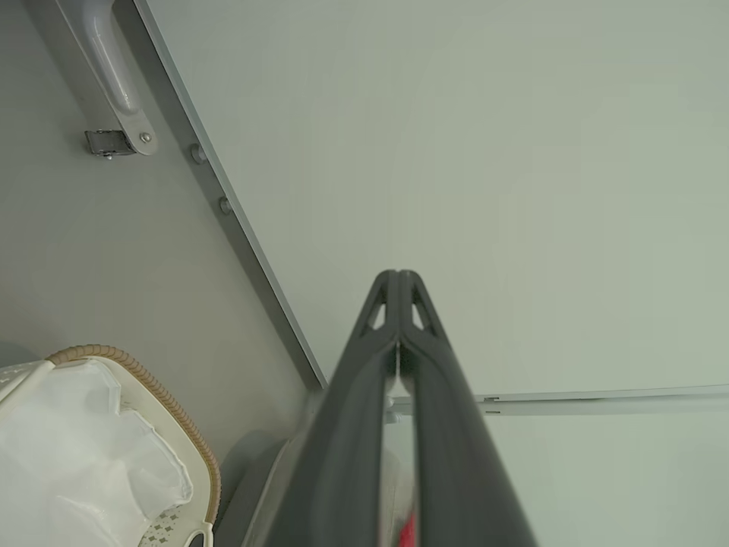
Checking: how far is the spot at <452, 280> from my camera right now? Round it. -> roughly 0.70 m
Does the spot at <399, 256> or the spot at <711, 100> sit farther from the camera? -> the spot at <399, 256>
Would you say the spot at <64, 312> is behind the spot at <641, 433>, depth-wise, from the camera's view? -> no
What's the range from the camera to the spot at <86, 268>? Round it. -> roughly 0.51 m
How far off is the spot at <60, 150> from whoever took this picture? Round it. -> roughly 0.48 m
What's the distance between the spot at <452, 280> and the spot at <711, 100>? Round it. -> roughly 0.46 m
